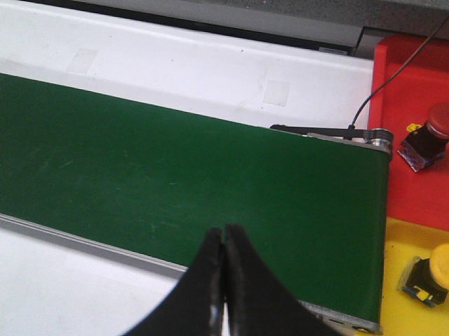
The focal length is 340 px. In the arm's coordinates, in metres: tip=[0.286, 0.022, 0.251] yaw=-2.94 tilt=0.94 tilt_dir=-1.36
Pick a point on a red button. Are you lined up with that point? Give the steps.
Red button: at (438, 112)
Where the gripper would land, going straight down: (236, 326)
Error right in the picture ≈ 0.200 m
Error up in the picture ≈ 0.182 m
Picture right, in the arm's axes = (cos(yaw), sin(yaw)) = (cos(-2.94), sin(-2.94)) = (-0.980, -0.200)
Picture up, in the arm's axes = (-sin(yaw), cos(yaw)) = (0.200, -0.980)
Move = error right * picture right + error up * picture up = 0.200 * (-0.980, -0.200) + 0.182 * (0.200, -0.980) = (-0.160, -0.218) m
Target = tip + move = (0.286, 0.022) + (-0.160, -0.218) = (0.126, -0.196) m
Length of the move = sqrt((-0.160)^2 + (-0.218)^2) = 0.270 m
Lined up (within 0.02 m)? 0.270 >= 0.02, so no
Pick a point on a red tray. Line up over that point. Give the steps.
Red tray: at (418, 195)
Where the gripper would land, going straight down: (236, 326)
Error right in the picture ≈ 0.197 m
Error up in the picture ≈ 0.131 m
Picture right, in the arm's axes = (cos(yaw), sin(yaw)) = (cos(-2.94), sin(-2.94)) = (-0.980, -0.200)
Picture up, in the arm's axes = (-sin(yaw), cos(yaw)) = (0.200, -0.980)
Move = error right * picture right + error up * picture up = 0.197 * (-0.980, -0.200) + 0.131 * (0.200, -0.980) = (-0.167, -0.168) m
Target = tip + move = (0.286, 0.022) + (-0.167, -0.168) = (0.119, -0.146) m
Length of the move = sqrt((-0.167)^2 + (-0.168)^2) = 0.237 m
Lined up already (within 0.02 m)? 0.237 >= 0.02, so no
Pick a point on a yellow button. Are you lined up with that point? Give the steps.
Yellow button: at (440, 253)
Where the gripper would land, going straight down: (236, 326)
Error right in the picture ≈ 0.159 m
Error up in the picture ≈ 0.047 m
Picture right, in the arm's axes = (cos(yaw), sin(yaw)) = (cos(-2.94), sin(-2.94)) = (-0.980, -0.200)
Picture up, in the arm's axes = (-sin(yaw), cos(yaw)) = (0.200, -0.980)
Move = error right * picture right + error up * picture up = 0.159 * (-0.980, -0.200) + 0.047 * (0.200, -0.980) = (-0.146, -0.078) m
Target = tip + move = (0.286, 0.022) + (-0.146, -0.078) = (0.140, -0.056) m
Length of the move = sqrt((-0.146)^2 + (-0.078)^2) = 0.166 m
Lined up (within 0.02 m)? 0.166 >= 0.02, so no
